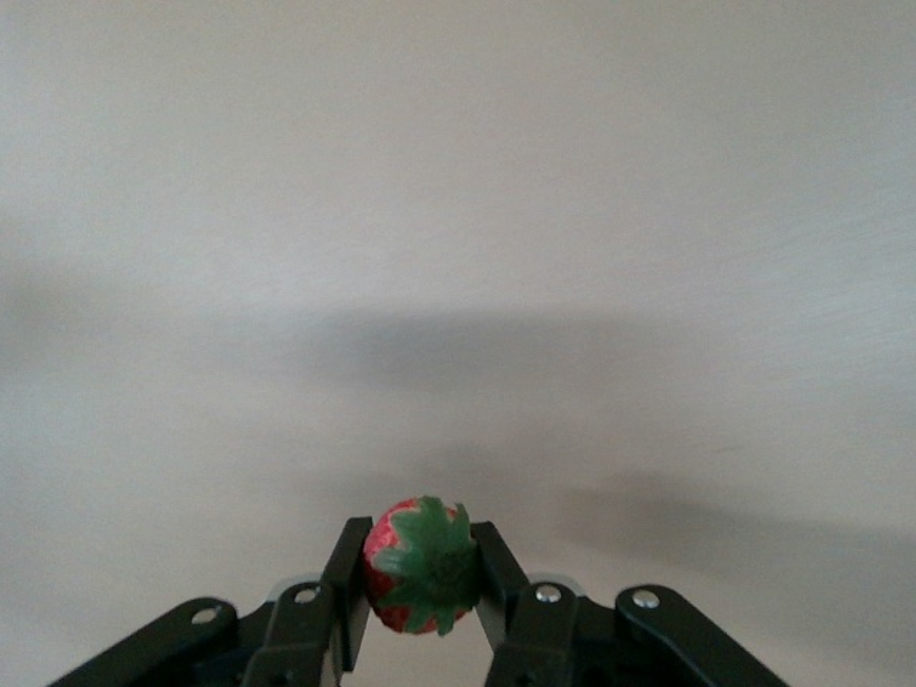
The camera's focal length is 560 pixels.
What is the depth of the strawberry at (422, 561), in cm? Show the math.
Real size: about 3.2 cm
Endpoints: (422, 497), (422, 633)
Size in pixels = 633 - 497 = 136 px
Depth = focal length * real size / size in pixels = 560 * 3.2 / 136 = 13.2 cm
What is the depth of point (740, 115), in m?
0.195
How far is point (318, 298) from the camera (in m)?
0.260
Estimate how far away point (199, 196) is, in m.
0.283
